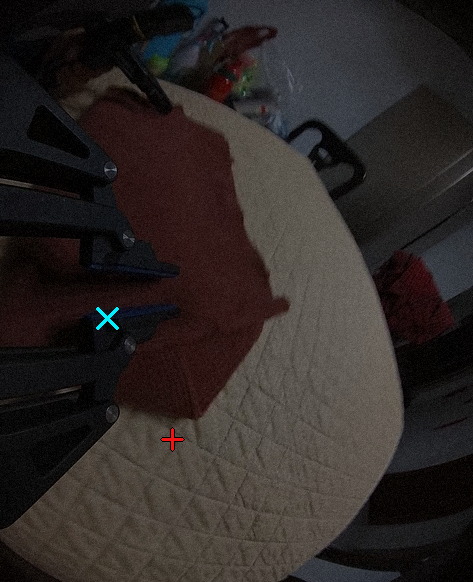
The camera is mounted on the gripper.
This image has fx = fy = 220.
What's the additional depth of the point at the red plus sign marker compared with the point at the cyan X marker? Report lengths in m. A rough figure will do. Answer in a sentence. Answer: The point at the red plus sign marker sits deeper in the scene than the point at the cyan X marker, by 0.03 meters.
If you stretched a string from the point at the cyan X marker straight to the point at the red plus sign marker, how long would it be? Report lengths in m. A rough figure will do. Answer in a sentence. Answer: The vector from the point at the cyan X marker to the point at the red plus sign marker has a length of 0.08 meters.
